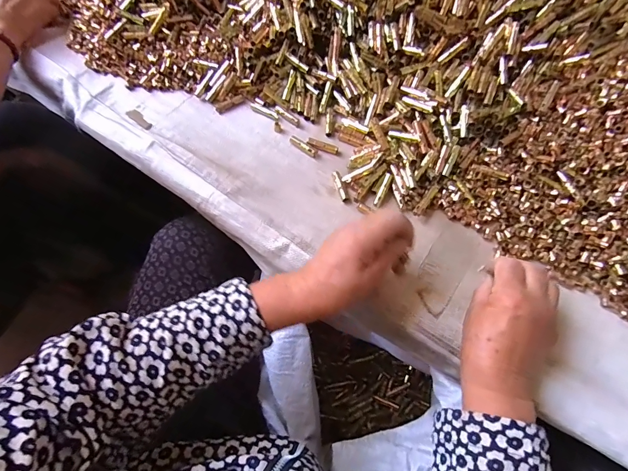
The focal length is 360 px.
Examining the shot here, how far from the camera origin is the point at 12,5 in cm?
47.4

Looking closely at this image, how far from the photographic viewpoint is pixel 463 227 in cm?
39.5

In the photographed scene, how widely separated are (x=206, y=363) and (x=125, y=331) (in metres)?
0.072

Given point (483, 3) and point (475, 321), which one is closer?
point (475, 321)

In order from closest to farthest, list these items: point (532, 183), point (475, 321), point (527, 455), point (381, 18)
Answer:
point (527, 455) → point (475, 321) → point (532, 183) → point (381, 18)

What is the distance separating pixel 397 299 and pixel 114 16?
0.525 m

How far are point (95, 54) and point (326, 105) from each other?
1.077ft

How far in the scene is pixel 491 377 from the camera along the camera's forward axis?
29.3 cm

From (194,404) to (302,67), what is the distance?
2.798 ft

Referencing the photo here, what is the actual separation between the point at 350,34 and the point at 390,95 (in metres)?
0.097

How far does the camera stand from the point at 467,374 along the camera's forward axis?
1.009 ft

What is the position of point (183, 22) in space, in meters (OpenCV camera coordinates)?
(-0.182, -0.297, 0.502)

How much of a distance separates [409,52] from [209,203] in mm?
299

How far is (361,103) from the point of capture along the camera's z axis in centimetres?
45.0

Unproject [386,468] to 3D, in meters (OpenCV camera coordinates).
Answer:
(0.083, 0.269, 0.416)

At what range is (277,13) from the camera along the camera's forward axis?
1.550 ft

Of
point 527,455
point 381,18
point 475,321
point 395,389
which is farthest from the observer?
point 395,389

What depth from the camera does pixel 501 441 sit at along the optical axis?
27.2 cm

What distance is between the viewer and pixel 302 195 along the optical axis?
1.363ft

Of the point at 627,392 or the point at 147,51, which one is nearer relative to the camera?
the point at 627,392

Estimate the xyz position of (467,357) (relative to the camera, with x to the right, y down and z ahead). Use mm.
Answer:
(133, 106, 312)

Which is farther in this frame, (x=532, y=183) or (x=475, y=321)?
(x=532, y=183)

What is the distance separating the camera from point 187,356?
0.954 feet
